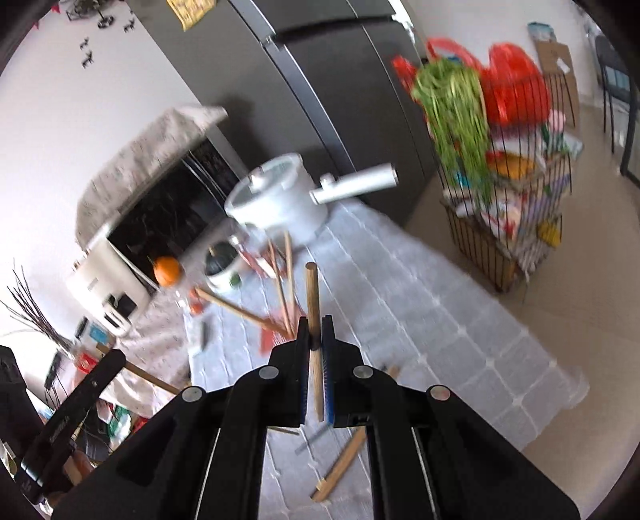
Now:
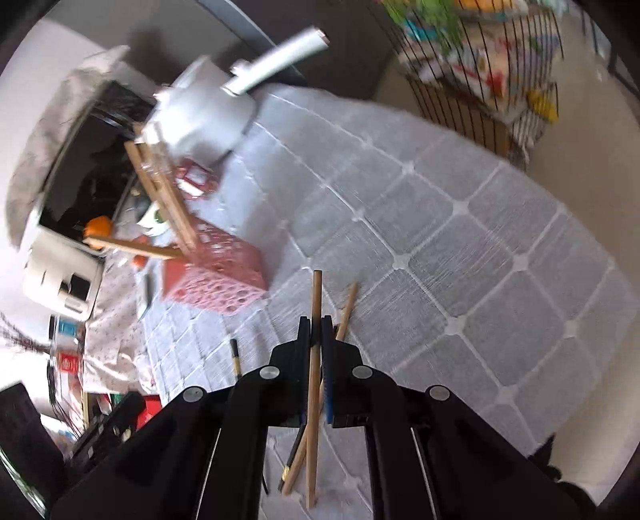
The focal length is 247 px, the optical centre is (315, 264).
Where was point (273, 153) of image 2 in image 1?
[342, 262]
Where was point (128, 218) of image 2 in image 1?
[195, 268]
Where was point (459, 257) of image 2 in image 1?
[455, 359]
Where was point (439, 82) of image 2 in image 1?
[470, 218]
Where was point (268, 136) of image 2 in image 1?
[338, 246]
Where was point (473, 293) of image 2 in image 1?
[460, 378]
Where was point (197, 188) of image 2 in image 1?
[275, 271]
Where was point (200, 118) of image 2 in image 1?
[288, 215]
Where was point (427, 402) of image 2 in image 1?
on the gripper
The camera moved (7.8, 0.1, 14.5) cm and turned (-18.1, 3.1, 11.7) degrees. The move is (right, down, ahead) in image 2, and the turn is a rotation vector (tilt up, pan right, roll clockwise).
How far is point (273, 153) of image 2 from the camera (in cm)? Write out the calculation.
Same point in image 1: (342, 262)
Lens distortion: too large to triangulate
Depth: about 36.3 cm
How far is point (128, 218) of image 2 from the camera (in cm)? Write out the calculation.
Same point in image 1: (195, 268)
Lens distortion: too large to triangulate
Depth: about 52.2 cm
